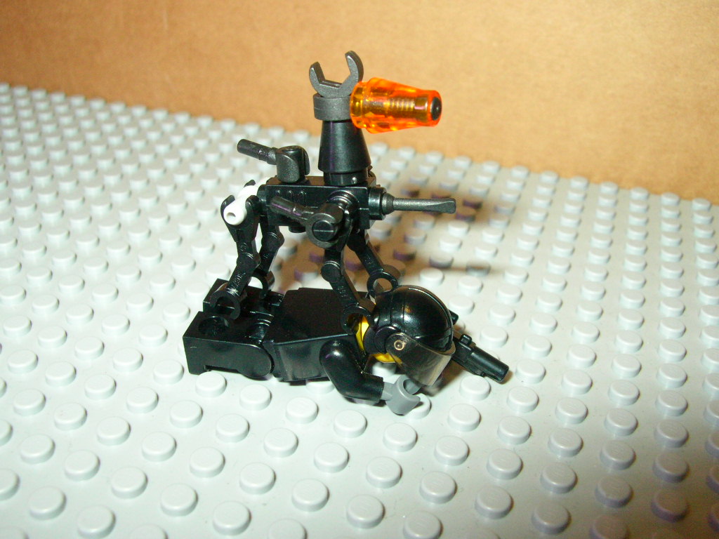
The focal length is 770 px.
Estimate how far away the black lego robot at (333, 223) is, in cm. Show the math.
Edge pixels: (346, 52), (346, 399)
True size: about 5.3 cm
Apparent size = 399 - 52 = 347 px
Distance = focal length * true size / apparent size = 770 * 5.3 / 347 = 11.8 cm
